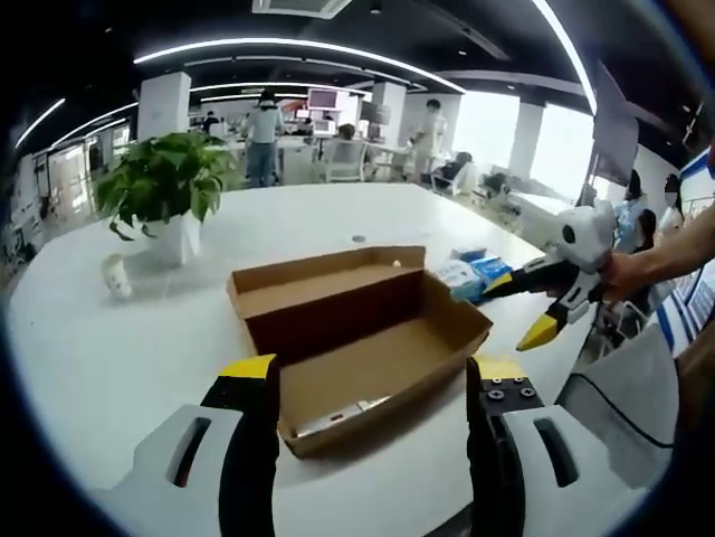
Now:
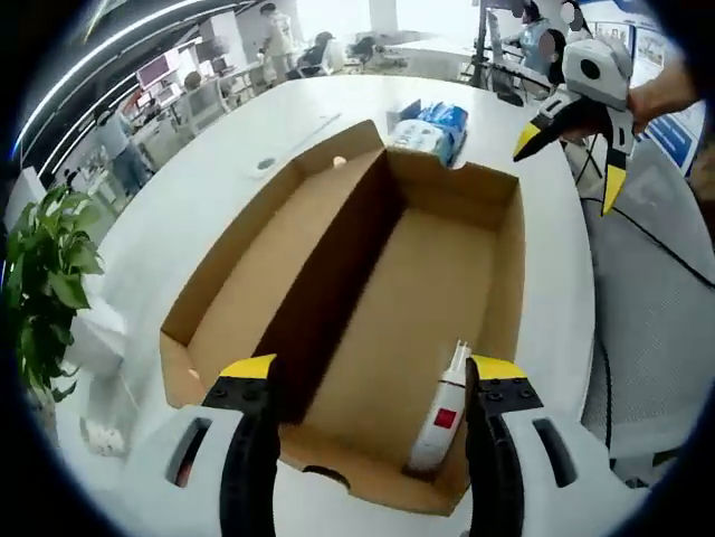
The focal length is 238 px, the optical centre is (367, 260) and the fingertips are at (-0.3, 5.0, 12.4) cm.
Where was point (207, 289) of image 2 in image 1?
[273, 278]
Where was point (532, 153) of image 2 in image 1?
[500, 296]
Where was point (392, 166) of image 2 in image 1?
[421, 283]
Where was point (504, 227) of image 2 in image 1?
[460, 350]
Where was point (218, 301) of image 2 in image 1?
[274, 288]
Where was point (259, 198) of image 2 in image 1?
[336, 255]
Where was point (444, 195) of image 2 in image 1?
[440, 315]
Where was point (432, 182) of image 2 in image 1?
[439, 304]
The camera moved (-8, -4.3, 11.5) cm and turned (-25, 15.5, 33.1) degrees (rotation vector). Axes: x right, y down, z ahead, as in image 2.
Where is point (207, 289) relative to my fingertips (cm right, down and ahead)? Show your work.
Same point in image 1: (273, 278)
Lens distortion: large, but it mostly cancels out here
With the camera's turn undone = (273, 278) rotated by (25, -15.5, -33.1) degrees = (188, 250)
Parallax in y = 250 − 289 = -39 px
Pixels from centre = 250 − 260 = -10 px
Depth = (focal length × move down − pixels from centre × move ahead) / parallax = (238 × (-4.3) − (-10) × 11.5) / (-39) = (-1023.4 − (-115)) / (-39) = -908.4 / (-39) = 23.3 cm
Right of the camera ≈ -18.9 cm
Down from the camera ≈ 3.3 cm
Offset = (right, down, depth) − fingertips = (-18.9, 3.3, 23.3) − (-0.3, 5.0, 12.4) = (-18.6, -1.7, 10.9) cm
Between the fingers? no
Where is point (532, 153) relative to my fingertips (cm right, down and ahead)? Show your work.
Same point in image 1: (500, 296)
Lens distortion: too large to triangulate
Estimated depth ≈ 18.3 cm
Right of the camera ≈ 17.0 cm
Down from the camera ≈ -11.0 cm
Offset = (right, down, depth) − fingertips = (17.0, -11.0, 18.3) − (-0.3, 5.0, 12.4) = (17.3, -16.0, 5.9) cm
Between the fingers? no
